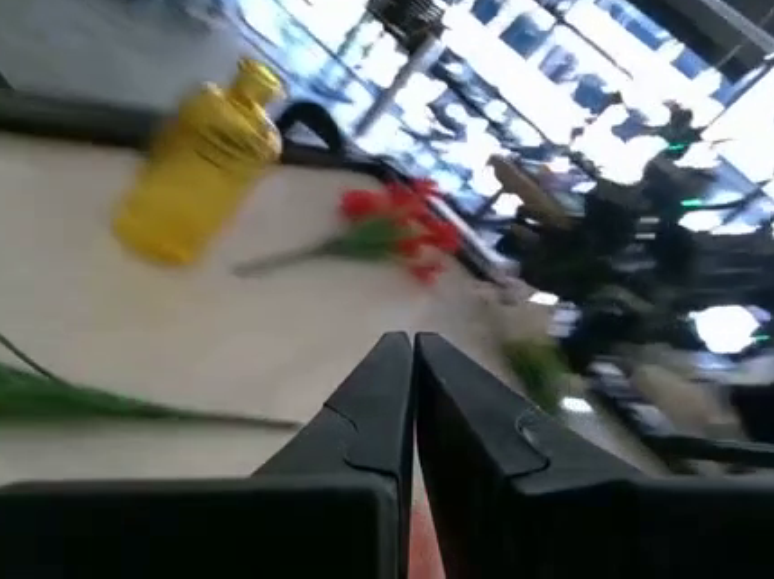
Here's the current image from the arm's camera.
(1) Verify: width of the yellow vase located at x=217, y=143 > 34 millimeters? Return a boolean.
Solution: true
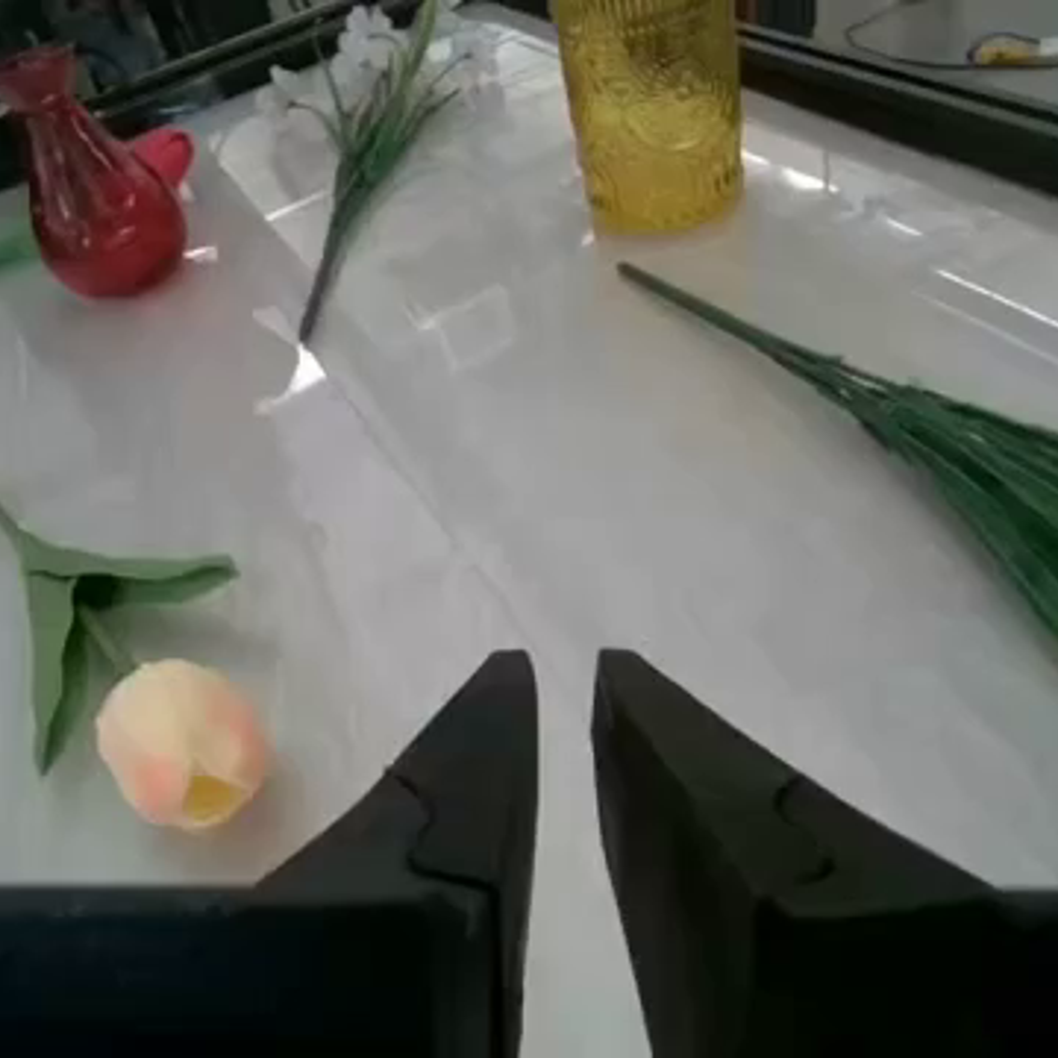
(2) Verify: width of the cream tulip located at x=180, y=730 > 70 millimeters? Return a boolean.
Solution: false
